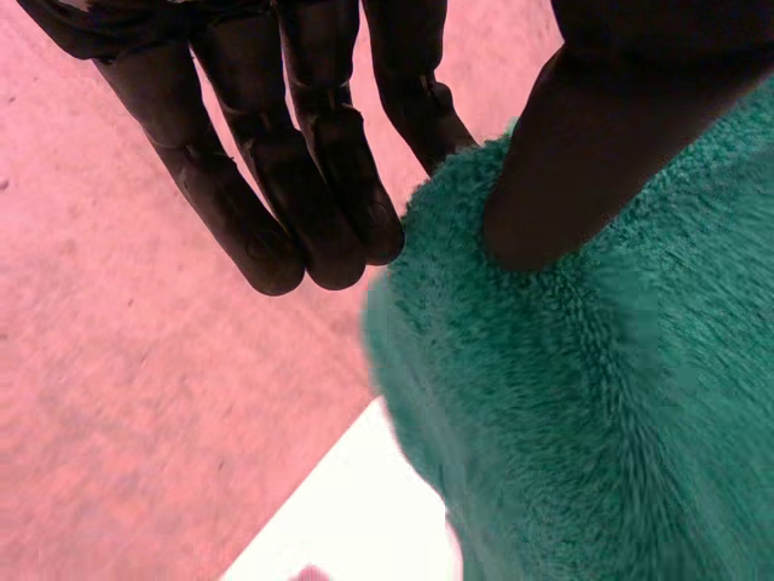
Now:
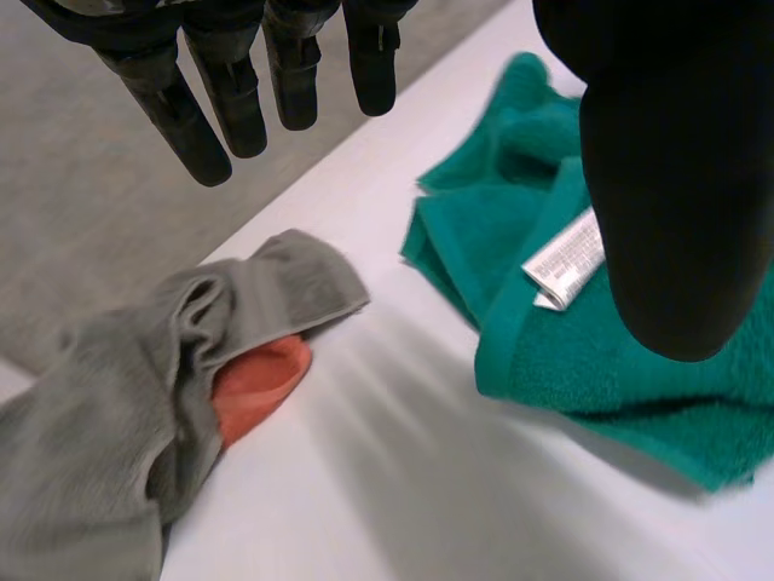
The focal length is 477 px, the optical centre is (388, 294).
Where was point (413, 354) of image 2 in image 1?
out of view
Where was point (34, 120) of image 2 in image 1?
[45, 471]
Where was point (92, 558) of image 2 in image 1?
out of view
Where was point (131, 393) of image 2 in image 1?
out of view
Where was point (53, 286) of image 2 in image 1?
out of view
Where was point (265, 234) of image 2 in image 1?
[287, 550]
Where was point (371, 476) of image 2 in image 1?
out of view
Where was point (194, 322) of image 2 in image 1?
out of view
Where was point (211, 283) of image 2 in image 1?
out of view
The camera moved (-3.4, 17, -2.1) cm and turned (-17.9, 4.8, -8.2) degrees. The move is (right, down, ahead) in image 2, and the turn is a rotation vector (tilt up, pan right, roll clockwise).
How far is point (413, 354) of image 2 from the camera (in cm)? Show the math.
Match in image 1: out of view, so can't triangulate
Depth ≈ 31.8 cm
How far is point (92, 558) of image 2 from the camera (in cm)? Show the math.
Match in image 1: out of view, so can't triangulate
Depth ≈ 26.8 cm
